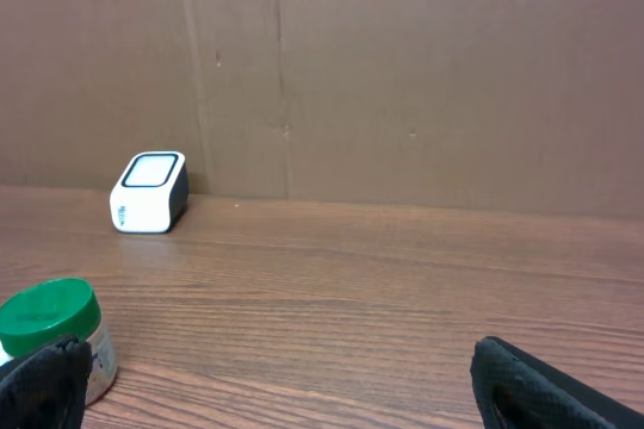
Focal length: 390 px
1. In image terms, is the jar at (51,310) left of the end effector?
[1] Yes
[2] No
1
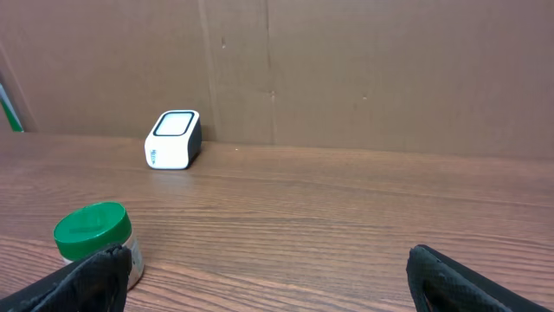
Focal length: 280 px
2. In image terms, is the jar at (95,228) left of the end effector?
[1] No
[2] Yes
2
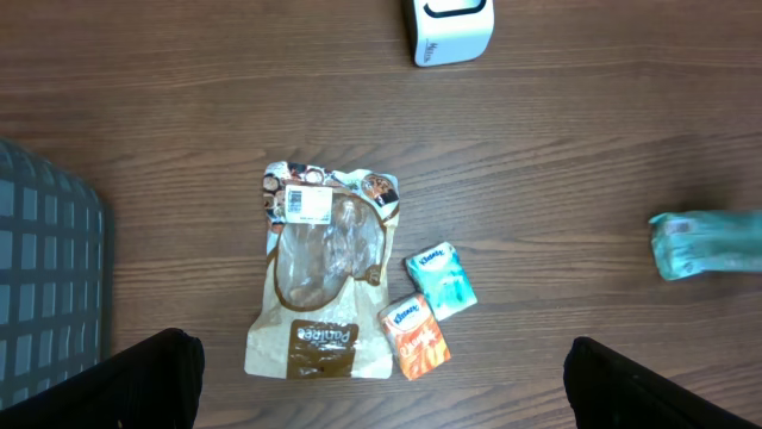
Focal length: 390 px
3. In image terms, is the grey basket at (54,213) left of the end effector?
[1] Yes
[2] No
1
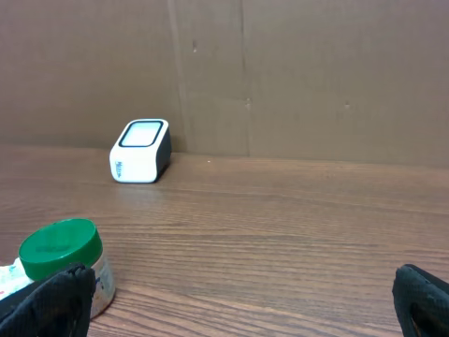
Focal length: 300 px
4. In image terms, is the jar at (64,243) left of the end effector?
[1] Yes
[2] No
1
